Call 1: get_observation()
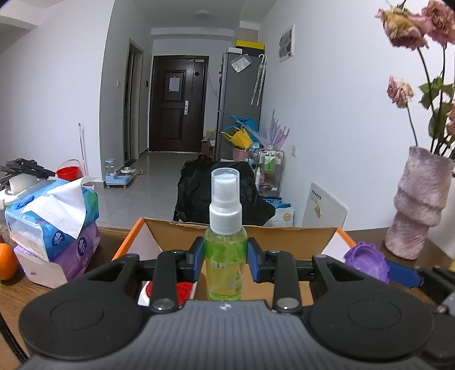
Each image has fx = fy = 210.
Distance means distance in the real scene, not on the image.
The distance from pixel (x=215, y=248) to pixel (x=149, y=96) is 4.74 m.
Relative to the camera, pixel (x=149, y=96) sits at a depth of 4.08 m.
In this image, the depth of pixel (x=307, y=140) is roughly 1.48 m.
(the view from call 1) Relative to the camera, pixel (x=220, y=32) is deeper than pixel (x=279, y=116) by 1.43 m.
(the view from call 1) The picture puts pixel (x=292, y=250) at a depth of 0.35 m.
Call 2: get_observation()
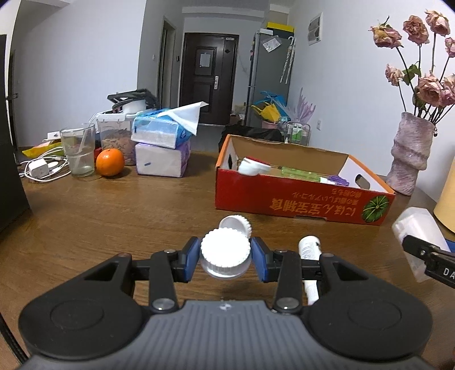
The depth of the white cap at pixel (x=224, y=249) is 0.13 m.
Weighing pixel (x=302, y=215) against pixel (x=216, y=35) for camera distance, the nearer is pixel (x=302, y=215).
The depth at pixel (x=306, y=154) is 0.52 m.
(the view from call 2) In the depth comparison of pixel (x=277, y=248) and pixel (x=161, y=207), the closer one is pixel (x=277, y=248).
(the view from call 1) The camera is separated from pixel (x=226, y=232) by 0.13 m.
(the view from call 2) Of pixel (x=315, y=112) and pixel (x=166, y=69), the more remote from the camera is pixel (x=166, y=69).
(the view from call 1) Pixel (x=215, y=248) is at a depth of 0.13 m.
